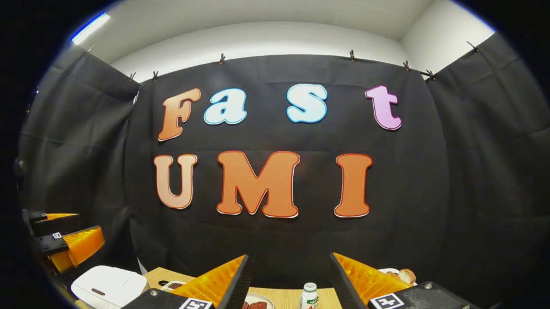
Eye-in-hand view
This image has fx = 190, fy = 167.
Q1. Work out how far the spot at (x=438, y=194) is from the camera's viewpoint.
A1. About 26.7 inches

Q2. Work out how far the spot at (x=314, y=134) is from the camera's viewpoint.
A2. About 33.3 inches

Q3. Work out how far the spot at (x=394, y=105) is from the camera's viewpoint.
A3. About 33.7 inches

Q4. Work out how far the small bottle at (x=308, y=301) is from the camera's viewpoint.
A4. About 13.9 inches

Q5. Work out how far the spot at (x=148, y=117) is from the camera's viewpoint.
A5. About 39.5 inches

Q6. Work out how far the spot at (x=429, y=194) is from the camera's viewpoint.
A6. About 27.3 inches

